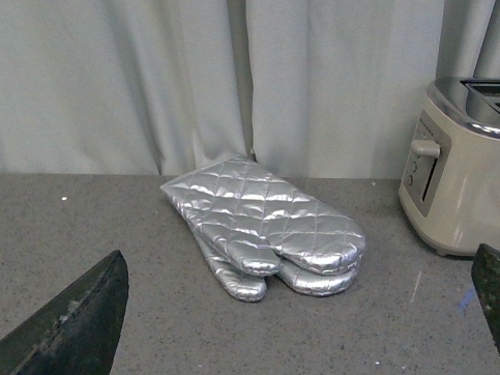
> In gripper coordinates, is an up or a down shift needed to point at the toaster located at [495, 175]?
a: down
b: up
a
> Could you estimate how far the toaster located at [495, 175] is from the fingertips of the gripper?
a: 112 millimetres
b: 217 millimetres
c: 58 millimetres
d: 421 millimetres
d
